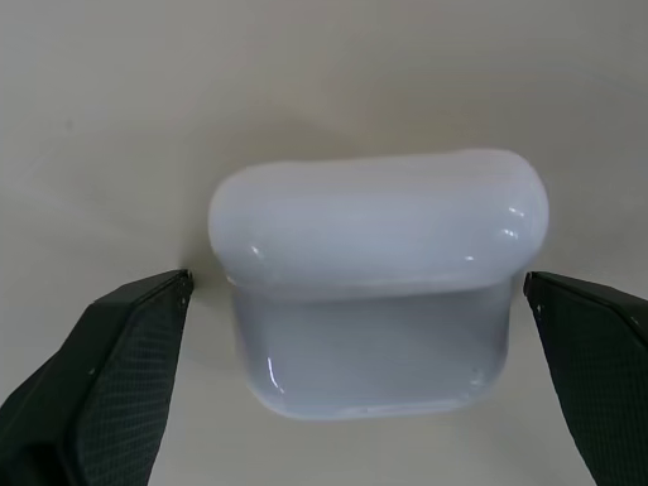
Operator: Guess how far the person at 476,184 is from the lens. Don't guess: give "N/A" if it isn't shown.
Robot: N/A
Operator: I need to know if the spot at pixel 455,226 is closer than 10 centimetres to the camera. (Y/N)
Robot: Y
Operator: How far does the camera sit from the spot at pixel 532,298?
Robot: Around 9.7 centimetres.
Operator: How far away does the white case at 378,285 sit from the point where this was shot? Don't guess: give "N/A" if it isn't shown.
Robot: Somewhere near 7.5 centimetres.
